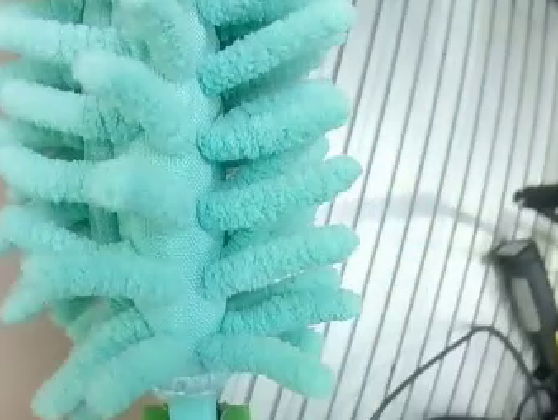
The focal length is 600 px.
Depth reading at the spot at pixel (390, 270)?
The spot at pixel (390, 270) sits about 23.0 inches away.

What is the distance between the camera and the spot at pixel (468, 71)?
It's 25.5 inches away.

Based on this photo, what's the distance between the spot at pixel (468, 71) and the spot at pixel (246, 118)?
Around 23.6 inches, point to point.

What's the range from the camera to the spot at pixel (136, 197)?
Roughly 3.9 inches from the viewpoint.

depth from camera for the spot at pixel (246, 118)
Roughly 4.3 inches from the viewpoint.

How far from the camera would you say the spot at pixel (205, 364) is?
Roughly 4.7 inches from the viewpoint.

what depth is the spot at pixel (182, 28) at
It's 3.8 inches away.

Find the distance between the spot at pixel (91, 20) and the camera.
About 4.0 inches from the camera.

